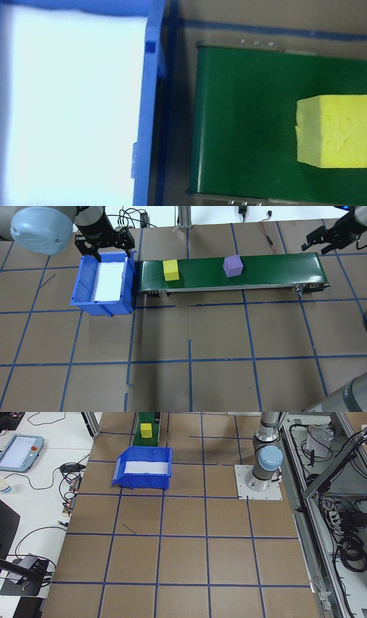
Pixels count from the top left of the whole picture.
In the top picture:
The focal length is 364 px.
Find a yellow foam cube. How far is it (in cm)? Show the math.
Location: (342, 131)
Endpoints: (342, 94), (342, 168)
Apparent span = 168 - 94 = 74 px
True span ~ 6.3 cm
Depth = focal length * true span / apparent span = 364 * 6.3 / 74 = 31.0 cm
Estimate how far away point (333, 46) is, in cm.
43.2
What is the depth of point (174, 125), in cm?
43.5
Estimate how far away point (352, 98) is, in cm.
30.8
